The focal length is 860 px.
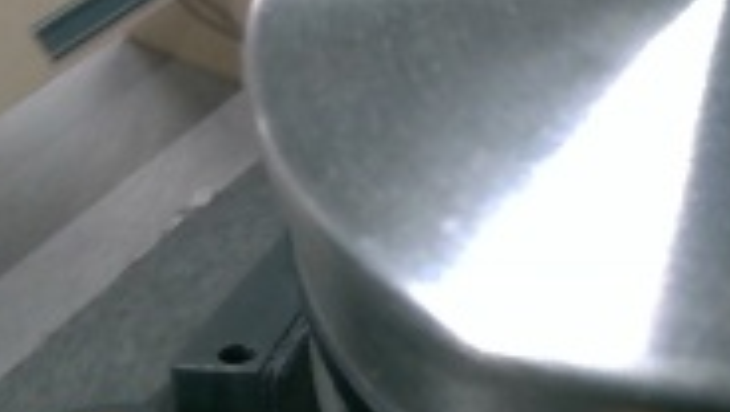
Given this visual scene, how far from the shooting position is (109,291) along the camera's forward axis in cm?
158.8

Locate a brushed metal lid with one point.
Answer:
(565,132)

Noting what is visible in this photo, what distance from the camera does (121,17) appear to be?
1.66 meters

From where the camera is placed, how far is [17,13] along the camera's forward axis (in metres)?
1.53

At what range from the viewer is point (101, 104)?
77.46 inches

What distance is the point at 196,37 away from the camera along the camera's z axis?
1.87 metres

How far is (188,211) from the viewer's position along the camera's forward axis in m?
1.69
